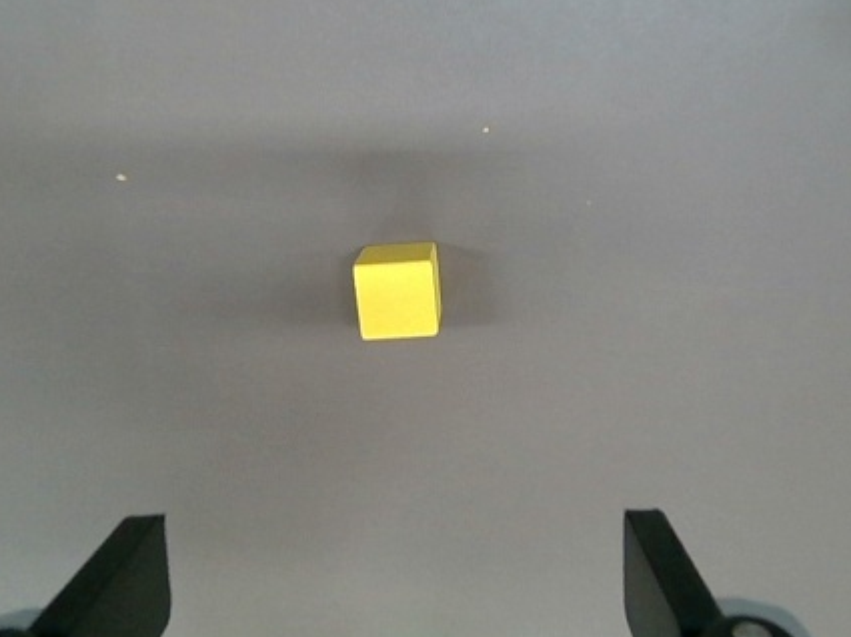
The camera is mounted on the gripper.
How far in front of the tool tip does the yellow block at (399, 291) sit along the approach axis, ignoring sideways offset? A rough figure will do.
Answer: Approximately 32 cm
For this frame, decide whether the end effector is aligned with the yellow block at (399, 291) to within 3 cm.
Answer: Yes
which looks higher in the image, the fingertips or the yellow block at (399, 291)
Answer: The yellow block at (399, 291)
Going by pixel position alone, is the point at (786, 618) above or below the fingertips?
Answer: Below
